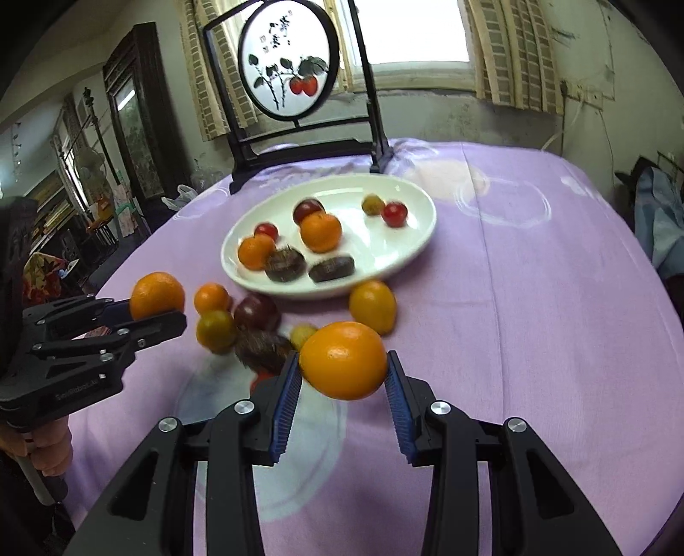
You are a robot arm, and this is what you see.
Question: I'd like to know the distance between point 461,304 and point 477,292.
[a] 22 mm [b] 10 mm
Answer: [a] 22 mm

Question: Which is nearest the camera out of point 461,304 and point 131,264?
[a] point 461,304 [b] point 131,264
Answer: [a] point 461,304

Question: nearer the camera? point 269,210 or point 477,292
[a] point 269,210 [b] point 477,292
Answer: [b] point 477,292

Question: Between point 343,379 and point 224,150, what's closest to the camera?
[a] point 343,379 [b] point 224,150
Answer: [a] point 343,379

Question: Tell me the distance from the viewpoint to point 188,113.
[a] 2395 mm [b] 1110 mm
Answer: [b] 1110 mm

